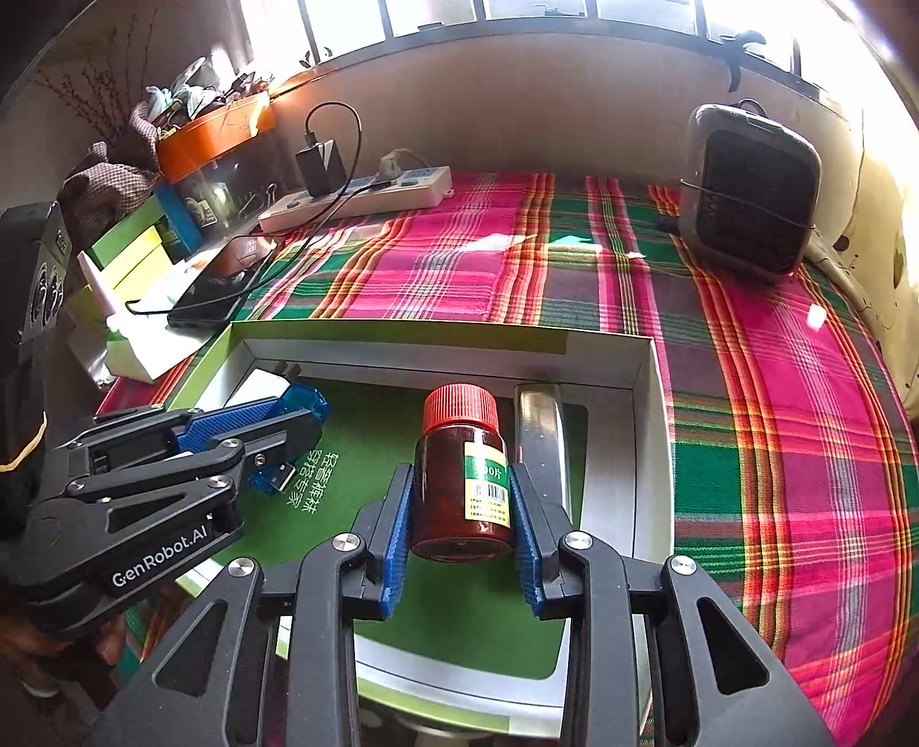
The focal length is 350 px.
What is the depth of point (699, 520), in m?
0.12
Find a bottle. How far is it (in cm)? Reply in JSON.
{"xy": [460, 493], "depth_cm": 9.6}
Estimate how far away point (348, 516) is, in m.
0.14
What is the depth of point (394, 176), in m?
0.35
